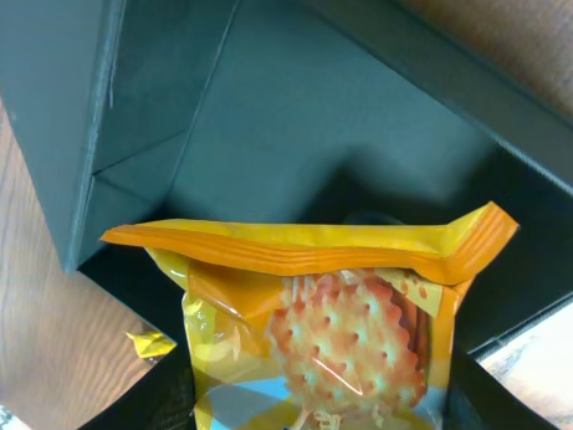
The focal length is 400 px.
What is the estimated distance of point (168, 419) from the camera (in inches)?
3.01

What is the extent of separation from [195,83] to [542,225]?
179 mm

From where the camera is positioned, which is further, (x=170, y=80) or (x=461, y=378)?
(x=170, y=80)

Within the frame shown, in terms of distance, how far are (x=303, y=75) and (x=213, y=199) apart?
0.357 ft

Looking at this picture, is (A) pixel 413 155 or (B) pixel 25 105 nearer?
(A) pixel 413 155

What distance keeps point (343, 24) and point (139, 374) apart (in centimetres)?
44.6

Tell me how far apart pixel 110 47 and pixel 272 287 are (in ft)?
0.384

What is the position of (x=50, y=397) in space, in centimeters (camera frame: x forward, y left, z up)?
(61.5, 34.8, -26.9)

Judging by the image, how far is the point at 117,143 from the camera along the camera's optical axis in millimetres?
189

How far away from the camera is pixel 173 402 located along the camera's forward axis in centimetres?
7.8

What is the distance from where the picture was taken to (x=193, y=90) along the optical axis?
0.215 m

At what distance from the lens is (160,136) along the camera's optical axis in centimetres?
21.7

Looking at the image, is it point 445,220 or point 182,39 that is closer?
point 182,39

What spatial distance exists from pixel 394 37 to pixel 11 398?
0.839 meters

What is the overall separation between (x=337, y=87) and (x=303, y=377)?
15.5cm

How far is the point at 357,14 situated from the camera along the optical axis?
13.1cm

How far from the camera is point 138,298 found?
9.45 inches

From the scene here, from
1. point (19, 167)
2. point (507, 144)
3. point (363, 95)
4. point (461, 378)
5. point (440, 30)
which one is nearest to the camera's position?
point (461, 378)

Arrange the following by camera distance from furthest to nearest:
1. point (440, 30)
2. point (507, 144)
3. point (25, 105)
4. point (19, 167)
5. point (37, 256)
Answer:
point (37, 256)
point (19, 167)
point (25, 105)
point (440, 30)
point (507, 144)

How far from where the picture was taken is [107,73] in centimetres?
15.5

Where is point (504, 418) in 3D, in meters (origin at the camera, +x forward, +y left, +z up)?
(0.058, -0.033, -0.030)

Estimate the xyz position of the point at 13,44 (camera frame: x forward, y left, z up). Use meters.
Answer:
(0.254, 0.166, 0.105)

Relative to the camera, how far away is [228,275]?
83 mm
